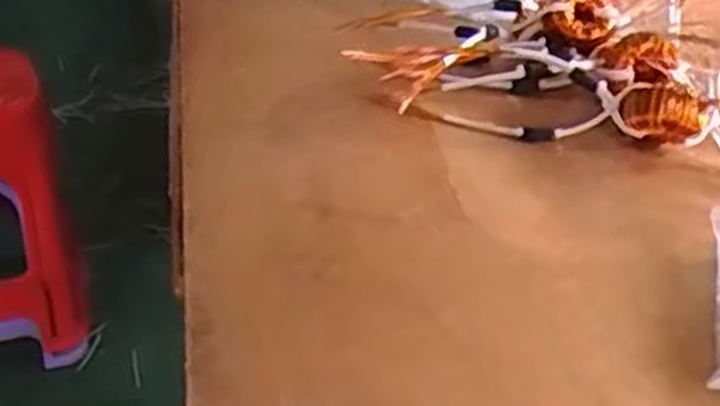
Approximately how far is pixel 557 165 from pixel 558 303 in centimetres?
23.9

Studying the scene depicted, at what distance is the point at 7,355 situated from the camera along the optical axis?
163.6 cm

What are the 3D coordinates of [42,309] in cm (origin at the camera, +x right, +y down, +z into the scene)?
(-54.3, 18.2, 151.9)

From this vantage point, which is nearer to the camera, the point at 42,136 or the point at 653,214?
the point at 653,214

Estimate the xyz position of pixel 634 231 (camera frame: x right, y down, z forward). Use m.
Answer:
(0.239, 0.025, 0.801)

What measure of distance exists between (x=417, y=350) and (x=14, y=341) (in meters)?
1.127

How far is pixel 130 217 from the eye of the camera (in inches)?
79.07

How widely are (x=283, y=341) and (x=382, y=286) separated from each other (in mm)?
105

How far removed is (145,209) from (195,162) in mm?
1254

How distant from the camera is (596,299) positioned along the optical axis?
712 millimetres

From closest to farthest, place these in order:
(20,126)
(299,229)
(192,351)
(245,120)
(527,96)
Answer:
(192,351)
(299,229)
(245,120)
(527,96)
(20,126)

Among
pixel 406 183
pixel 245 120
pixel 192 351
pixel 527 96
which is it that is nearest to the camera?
pixel 192 351

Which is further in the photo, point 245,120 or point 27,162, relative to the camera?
point 27,162

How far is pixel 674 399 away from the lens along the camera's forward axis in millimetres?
614

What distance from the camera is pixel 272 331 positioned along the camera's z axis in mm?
612

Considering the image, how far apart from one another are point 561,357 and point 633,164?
0.351 meters

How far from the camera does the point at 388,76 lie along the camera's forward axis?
1029mm

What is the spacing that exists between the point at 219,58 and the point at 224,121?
15.2cm

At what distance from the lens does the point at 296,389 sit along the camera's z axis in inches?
22.31

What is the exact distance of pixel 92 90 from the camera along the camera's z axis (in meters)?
2.422

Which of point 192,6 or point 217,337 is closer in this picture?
point 217,337

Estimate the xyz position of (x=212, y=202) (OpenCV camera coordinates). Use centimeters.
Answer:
(-12.5, -0.1, 75.8)

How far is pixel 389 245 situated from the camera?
72.9cm
